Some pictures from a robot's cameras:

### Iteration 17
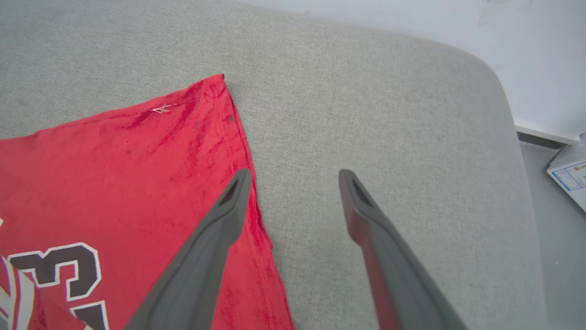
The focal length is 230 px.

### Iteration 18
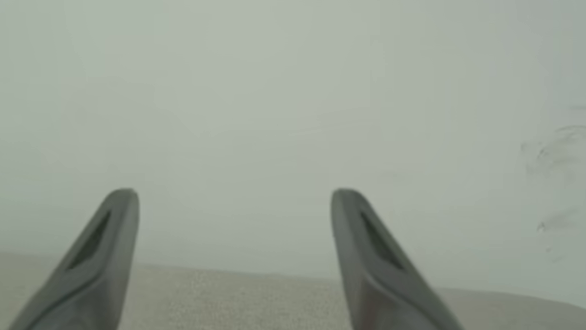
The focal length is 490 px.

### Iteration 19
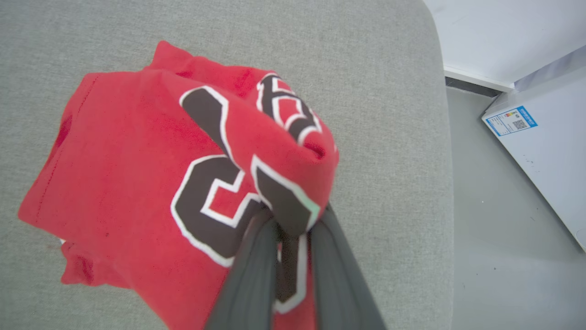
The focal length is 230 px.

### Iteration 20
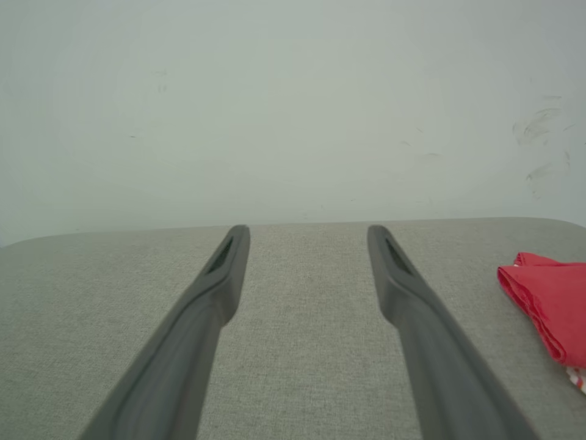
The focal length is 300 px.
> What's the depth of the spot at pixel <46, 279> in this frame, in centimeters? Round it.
43 cm
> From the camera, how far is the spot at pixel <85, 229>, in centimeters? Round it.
84 cm
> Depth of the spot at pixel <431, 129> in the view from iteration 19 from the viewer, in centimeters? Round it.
25 cm
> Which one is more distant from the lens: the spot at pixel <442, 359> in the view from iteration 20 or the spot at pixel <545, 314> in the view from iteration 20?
the spot at pixel <545, 314> in the view from iteration 20
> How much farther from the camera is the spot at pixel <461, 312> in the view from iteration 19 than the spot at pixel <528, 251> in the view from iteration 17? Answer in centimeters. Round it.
42 cm
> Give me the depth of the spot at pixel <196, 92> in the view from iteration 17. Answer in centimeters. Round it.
26 cm
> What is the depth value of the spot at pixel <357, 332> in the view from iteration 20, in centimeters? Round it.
27 cm
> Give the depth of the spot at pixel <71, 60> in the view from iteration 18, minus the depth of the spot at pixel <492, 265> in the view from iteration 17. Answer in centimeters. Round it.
38 cm
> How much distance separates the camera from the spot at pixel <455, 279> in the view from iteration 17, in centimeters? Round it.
20 cm
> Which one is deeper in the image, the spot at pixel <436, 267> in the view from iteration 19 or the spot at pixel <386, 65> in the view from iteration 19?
the spot at pixel <386, 65> in the view from iteration 19
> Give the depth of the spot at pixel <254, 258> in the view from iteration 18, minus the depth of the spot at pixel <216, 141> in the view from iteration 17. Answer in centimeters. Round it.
43 cm
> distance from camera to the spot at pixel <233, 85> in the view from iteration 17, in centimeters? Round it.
27 cm
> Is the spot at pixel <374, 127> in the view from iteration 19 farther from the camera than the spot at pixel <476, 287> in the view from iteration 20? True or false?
false
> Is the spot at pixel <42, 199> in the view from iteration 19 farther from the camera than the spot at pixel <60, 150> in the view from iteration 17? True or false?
false
